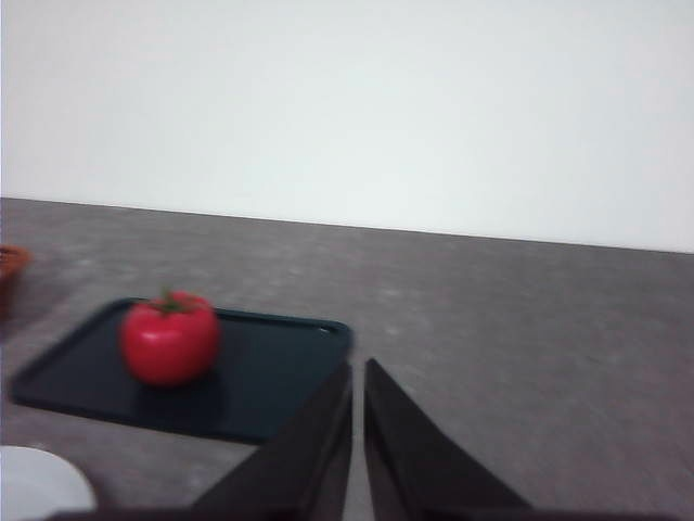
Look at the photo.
Query: Of pixel (409,436) and the tomato at pixel (168,339), which is a longer way from the camera?
Result: The tomato at pixel (168,339)
Query: How do pixel (185,471) and the tray at pixel (260,373) compare, which is closer to the camera?
Result: Pixel (185,471)
Query: Of pixel (216,99) and pixel (483,399), which one is farther from the camera?
Result: Pixel (216,99)
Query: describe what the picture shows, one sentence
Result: A red tomato with a green top sits on a dark tray on a grey surface, with part of a round white plate at the lower left, part of an orange-brown object at the left edge, dark gripper fingers at the bottom and a white wall behind.
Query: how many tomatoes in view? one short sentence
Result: There is one tomato in view.
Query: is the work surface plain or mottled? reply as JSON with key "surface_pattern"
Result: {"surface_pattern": "mottled"}
